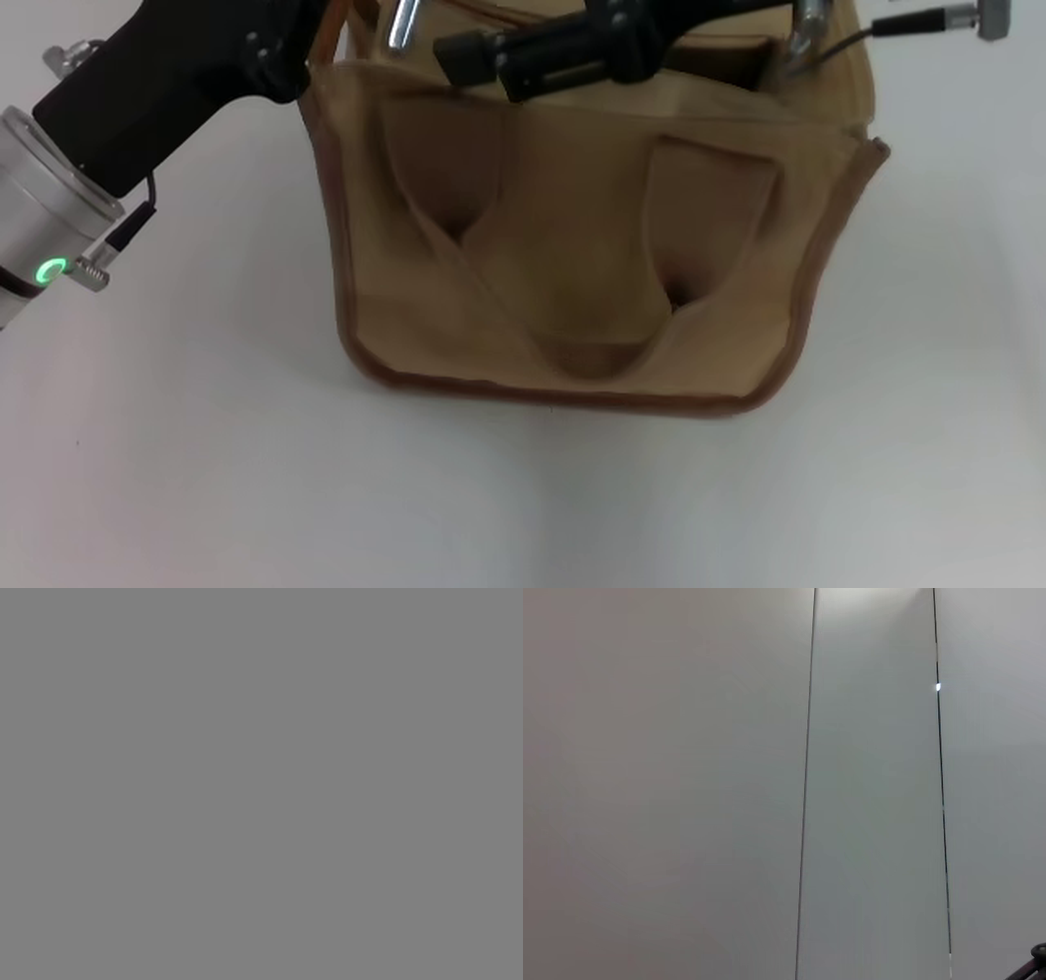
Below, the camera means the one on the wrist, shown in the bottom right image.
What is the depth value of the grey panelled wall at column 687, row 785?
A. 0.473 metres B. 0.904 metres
A
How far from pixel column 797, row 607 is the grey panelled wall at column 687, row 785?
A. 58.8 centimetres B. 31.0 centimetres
B
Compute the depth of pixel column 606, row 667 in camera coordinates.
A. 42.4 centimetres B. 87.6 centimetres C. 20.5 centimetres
A
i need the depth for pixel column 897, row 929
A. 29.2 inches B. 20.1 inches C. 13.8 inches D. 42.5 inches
A
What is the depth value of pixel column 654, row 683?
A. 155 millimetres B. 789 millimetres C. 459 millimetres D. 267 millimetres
C
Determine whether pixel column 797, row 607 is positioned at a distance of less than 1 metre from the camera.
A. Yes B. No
A
